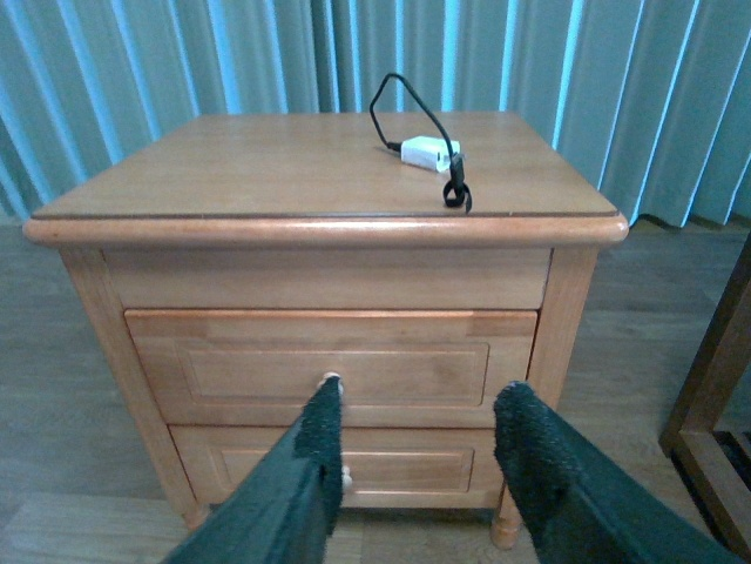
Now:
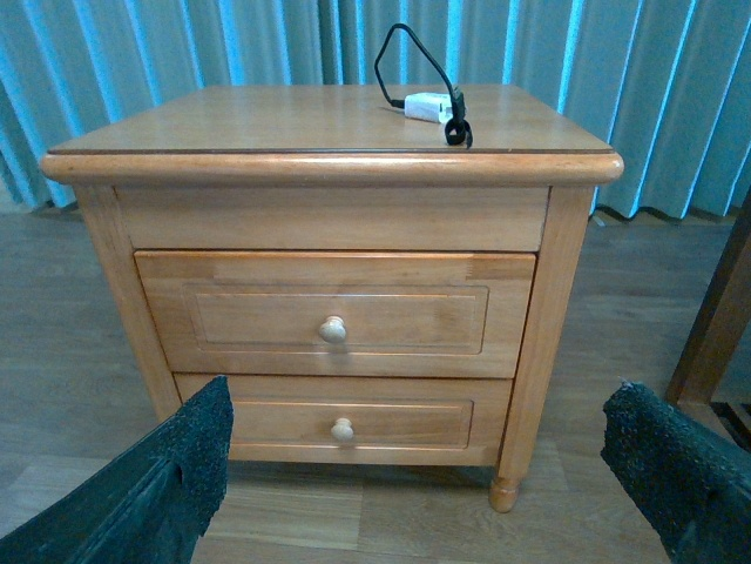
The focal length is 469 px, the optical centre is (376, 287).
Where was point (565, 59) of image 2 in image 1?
[563, 69]
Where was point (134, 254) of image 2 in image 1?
[124, 313]
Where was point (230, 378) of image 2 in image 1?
[227, 430]
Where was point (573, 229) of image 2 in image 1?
[576, 288]
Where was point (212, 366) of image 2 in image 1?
[208, 418]
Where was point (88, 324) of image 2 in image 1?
[83, 348]
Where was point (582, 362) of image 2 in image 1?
[583, 384]
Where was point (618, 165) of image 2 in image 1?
[623, 228]
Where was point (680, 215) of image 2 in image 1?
[680, 224]
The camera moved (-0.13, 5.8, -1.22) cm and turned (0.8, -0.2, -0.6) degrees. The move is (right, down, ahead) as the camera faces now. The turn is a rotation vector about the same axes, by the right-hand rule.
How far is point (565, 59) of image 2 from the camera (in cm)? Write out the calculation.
Same point in image 1: (563, 69)
Lens distortion: small
With the camera's turn undone = (563, 69) rotated by (-0.8, 0.2, 0.6) degrees = (566, 79)
Disparity in y = 79 - 59 = 20 px
Pixels from centre = 79 - 287 = -208 px
Depth = (focal length * move down - pixels from centre * move ahead) / disparity = (469 * 5.8 - (-208) * (-1.22)) / 20 = (2720.2 - 253.76) / 20 = 2466.44 / 20 = 123.3 cm
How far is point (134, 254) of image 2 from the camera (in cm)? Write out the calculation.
Same point in image 1: (124, 313)
Lens distortion: small
With the camera's turn undone = (124, 313) rotated by (-0.8, 0.2, 0.6) degrees = (126, 317)
Disparity in y = 317 - 254 = 63 px
Pixels from centre = 317 - 287 = 30 px
Depth = (focal length * move down - pixels from centre * move ahead) / disparity = (469 * 5.8 - 30 * (-1.22)) / 63 = (2720.2 - (-36.6)) / 63 = 2756.8 / 63 = 43.8 cm
